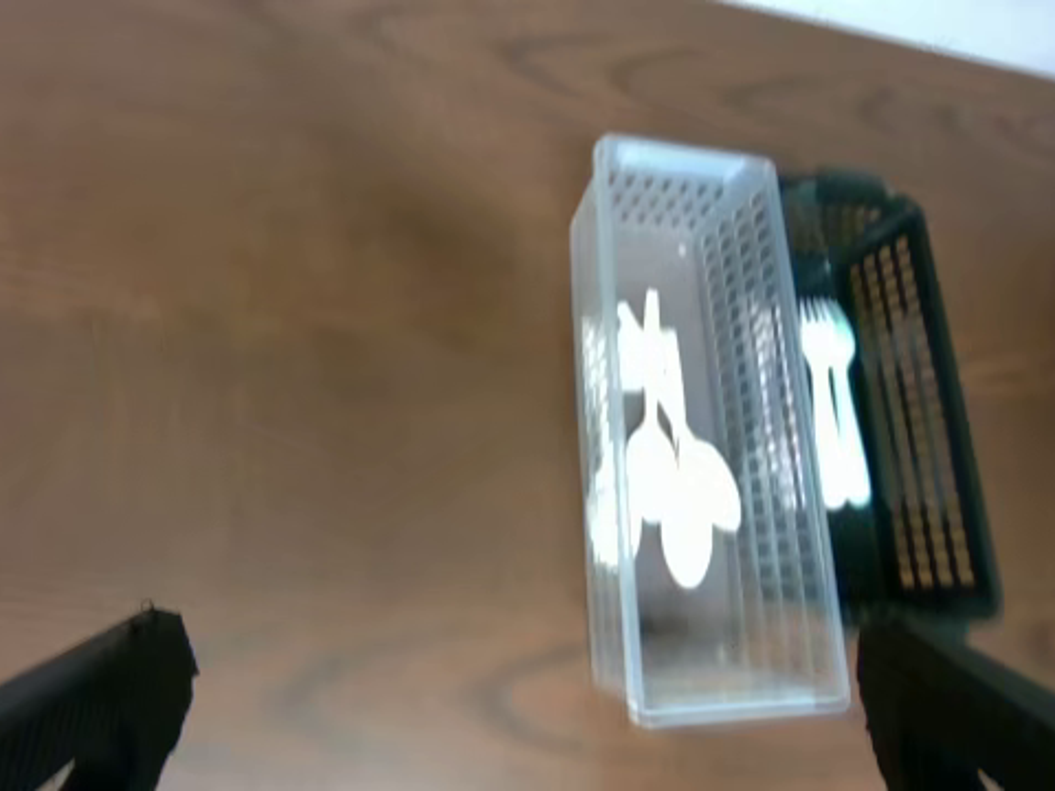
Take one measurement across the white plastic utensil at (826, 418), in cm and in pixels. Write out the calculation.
Real size ≈ 16.0 cm
Endpoints: (812, 299), (838, 508)
Apparent size = √((838 - 812)² + (508 - 299)²) = 211 px
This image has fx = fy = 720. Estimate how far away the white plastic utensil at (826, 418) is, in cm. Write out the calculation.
Depth = focal length × real size / apparent size = 720 × 16.0 / 211 = 54.6 cm
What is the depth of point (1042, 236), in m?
0.658
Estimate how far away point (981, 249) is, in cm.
63.3
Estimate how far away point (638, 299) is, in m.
0.522
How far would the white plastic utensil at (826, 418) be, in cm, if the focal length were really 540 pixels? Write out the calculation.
Depth = focal length × real size / apparent size = 540 × 16.0 / 211 = 40.9 cm
